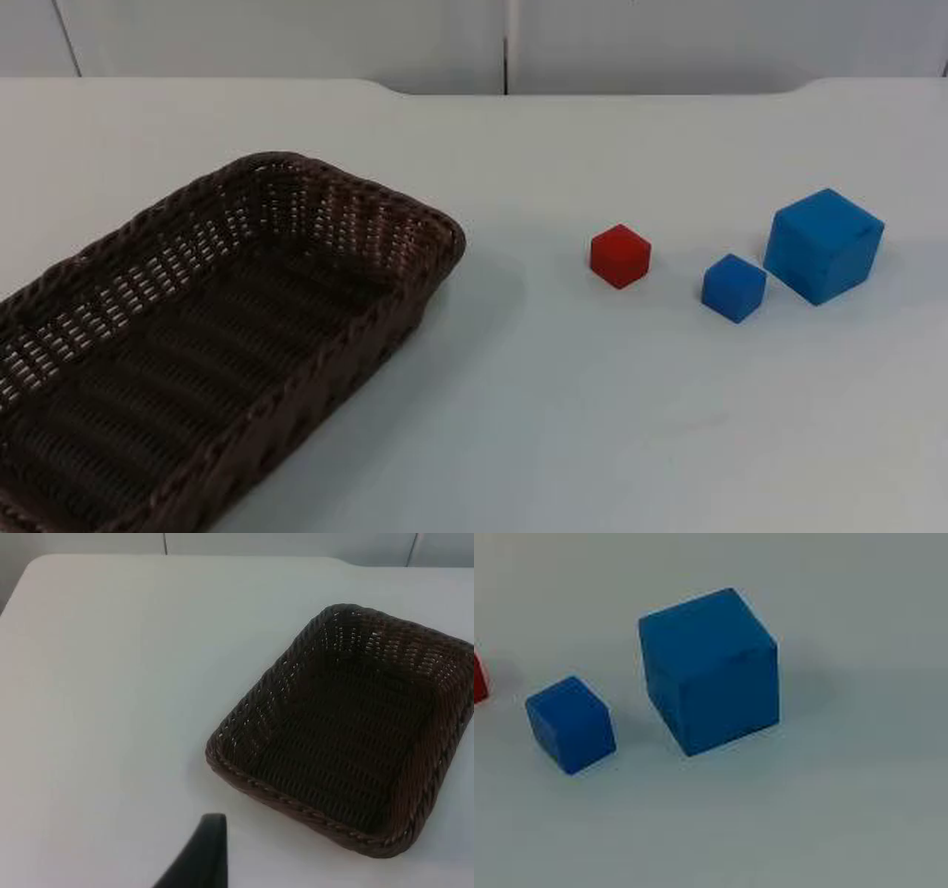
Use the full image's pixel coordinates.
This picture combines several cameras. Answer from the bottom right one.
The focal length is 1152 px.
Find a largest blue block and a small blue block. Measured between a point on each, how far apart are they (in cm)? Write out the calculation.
Largest blue block: at (710, 670), depth ≈ 51.3 cm
Small blue block: at (567, 721), depth ≈ 52.7 cm
Difference across the image ≈ 6.8 cm
Depth difference = 52.7 − 51.3 = 1.4 cm
Total distance = √(difference across the image² + depth difference²) = √(6.8² + 1.4²) = 6.9 cm
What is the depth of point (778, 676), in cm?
53.6
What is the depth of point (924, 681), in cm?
57.0
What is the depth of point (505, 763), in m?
0.551
